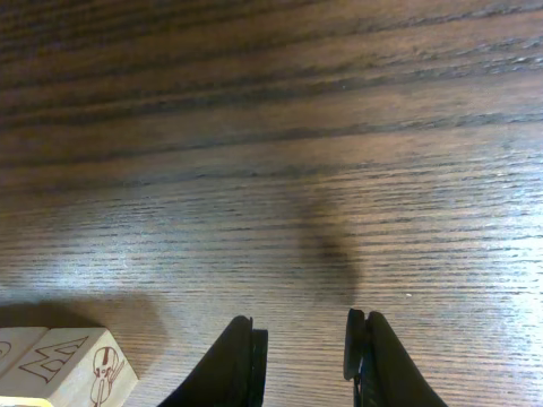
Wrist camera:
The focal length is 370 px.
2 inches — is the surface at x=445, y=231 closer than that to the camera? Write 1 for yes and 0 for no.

0

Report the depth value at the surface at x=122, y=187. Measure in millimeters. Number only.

109

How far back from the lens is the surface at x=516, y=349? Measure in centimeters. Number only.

9.9

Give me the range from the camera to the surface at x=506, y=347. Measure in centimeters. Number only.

10.0

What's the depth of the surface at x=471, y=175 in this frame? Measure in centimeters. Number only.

8.2

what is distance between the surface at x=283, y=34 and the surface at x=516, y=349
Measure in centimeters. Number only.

10.3

